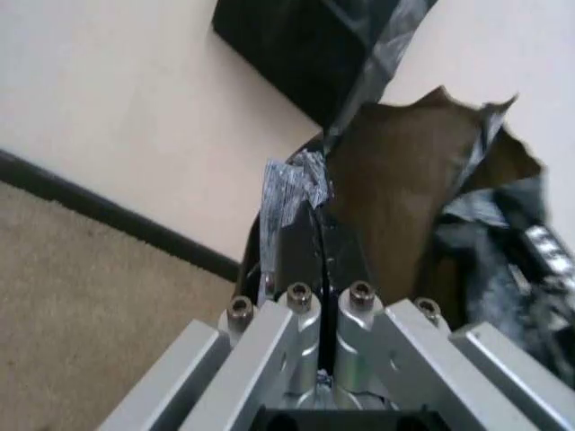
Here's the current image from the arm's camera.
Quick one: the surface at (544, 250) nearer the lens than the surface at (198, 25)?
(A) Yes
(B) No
(A)
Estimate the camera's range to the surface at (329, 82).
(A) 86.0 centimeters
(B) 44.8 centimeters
(B)
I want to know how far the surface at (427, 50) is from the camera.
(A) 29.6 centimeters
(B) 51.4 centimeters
(B)
